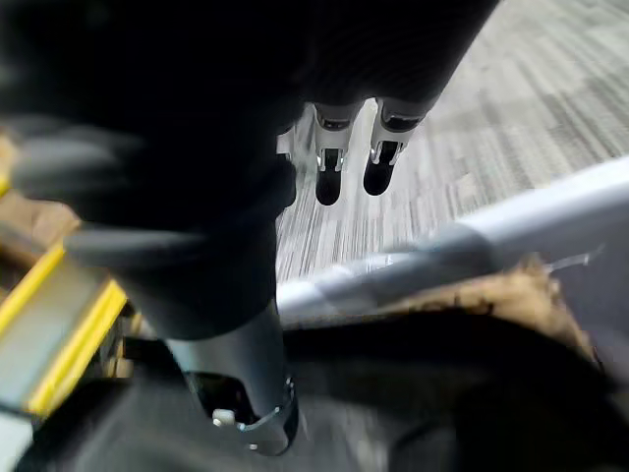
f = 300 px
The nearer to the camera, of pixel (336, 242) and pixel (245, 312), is pixel (245, 312).
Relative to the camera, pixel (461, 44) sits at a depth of six centimetres.
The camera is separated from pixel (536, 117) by seventy-two centimetres.
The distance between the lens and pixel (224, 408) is seven centimetres.
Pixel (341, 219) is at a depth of one hundred one centimetres.
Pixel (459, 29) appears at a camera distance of five centimetres.
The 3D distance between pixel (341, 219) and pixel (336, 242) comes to ten centimetres.
